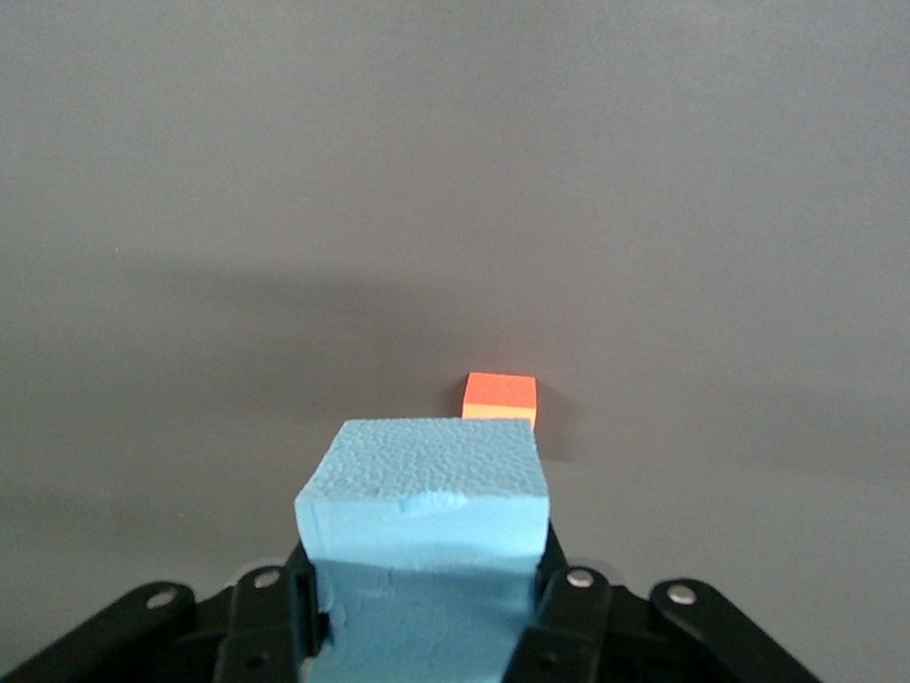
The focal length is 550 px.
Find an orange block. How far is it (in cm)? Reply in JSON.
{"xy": [502, 399], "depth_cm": 46.7}
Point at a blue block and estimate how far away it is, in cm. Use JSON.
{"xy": [428, 534], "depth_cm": 13.4}
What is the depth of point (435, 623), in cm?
14.0
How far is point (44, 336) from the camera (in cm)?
54.0
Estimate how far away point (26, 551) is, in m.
0.647
